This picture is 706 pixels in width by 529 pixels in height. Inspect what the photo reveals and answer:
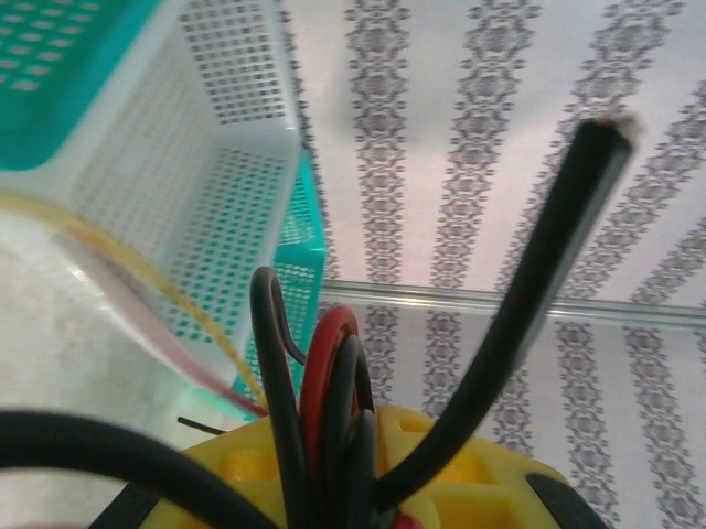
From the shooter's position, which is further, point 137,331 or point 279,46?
point 279,46

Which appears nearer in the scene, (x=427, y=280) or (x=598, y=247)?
(x=598, y=247)

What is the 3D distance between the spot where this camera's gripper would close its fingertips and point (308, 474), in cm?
3.0

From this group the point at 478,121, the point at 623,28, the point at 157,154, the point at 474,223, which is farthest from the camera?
the point at 474,223

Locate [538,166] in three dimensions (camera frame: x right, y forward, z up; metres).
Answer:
(0.280, 0.626, 0.147)

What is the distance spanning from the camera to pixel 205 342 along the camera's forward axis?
40.2cm

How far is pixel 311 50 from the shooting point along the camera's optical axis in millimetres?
516

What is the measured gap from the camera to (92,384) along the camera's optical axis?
0.364 m

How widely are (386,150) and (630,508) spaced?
72.8 cm

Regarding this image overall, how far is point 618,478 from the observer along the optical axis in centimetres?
75.6

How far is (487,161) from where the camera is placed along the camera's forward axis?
0.630 meters

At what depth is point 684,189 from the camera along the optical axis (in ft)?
2.048

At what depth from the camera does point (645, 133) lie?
55.5 cm

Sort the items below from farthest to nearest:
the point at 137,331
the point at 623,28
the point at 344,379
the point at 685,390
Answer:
the point at 685,390
the point at 623,28
the point at 137,331
the point at 344,379

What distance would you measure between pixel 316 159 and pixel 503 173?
0.932 ft

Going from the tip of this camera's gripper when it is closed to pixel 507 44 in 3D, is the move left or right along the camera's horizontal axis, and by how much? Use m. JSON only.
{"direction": "right", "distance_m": 0.180}

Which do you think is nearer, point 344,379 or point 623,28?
point 344,379

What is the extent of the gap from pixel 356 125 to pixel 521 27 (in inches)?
9.15

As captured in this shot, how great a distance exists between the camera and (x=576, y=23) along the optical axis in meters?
0.451

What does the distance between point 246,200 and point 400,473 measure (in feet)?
1.522

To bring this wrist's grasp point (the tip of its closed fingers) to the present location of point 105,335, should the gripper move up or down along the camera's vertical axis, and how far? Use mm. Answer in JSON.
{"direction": "down", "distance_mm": 25}

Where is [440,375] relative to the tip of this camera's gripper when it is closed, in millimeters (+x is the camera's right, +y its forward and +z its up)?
(193, 792, -185)

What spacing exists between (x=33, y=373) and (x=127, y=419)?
131 millimetres

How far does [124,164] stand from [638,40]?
0.533 metres

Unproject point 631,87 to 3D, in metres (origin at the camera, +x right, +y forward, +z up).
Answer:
(0.336, 0.504, 0.212)

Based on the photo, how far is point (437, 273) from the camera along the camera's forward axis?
0.905 meters

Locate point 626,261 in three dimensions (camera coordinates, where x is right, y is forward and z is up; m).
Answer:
(0.512, 0.785, 0.012)
